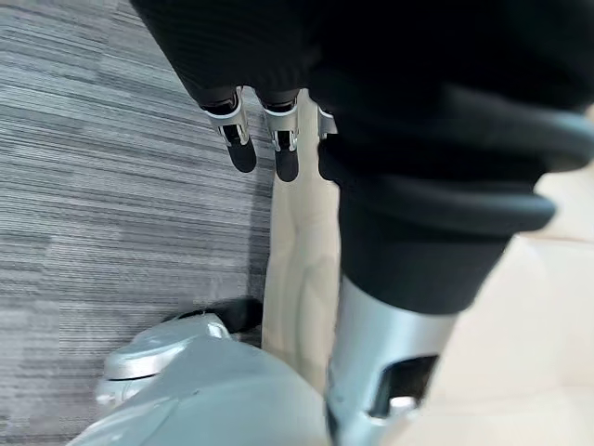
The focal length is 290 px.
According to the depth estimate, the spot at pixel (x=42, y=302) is 50 centimeters from the camera.
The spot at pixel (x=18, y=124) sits 55 centimeters from the camera.
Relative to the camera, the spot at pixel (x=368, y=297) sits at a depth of 7 centimeters.
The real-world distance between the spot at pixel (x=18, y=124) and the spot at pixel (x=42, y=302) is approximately 35 centimeters.
